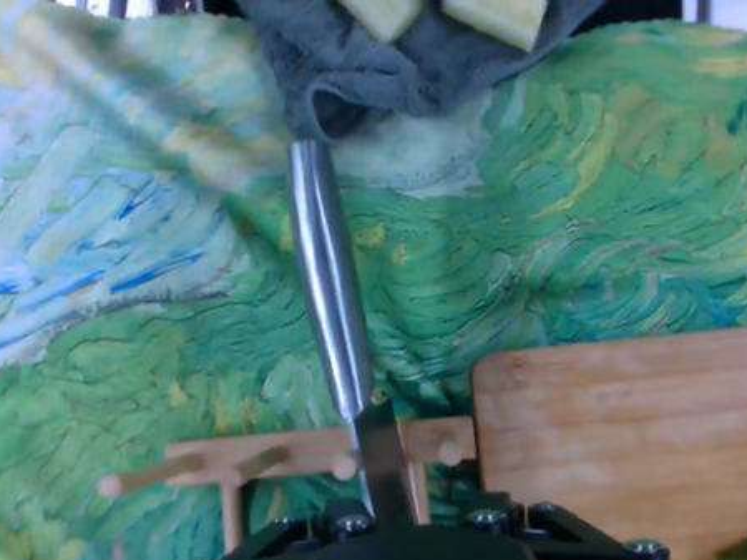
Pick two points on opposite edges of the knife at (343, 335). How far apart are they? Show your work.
Real size ~ 2.0 cm
Edges: (317, 342), (366, 330)
Apparent size = sqrt((366 - 317)**2 + (342 - 330)**2) = 50 px
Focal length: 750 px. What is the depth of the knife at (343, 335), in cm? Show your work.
Distance from the camera = focal length * real size / apparent size = 750 * 2.0 / 50 = 30.0 cm
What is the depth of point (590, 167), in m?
0.399
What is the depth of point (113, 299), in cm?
40.6
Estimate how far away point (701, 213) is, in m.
0.407
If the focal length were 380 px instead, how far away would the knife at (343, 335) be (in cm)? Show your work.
Distance from the camera = focal length * real size / apparent size = 380 * 2.0 / 50 = 15.2 cm
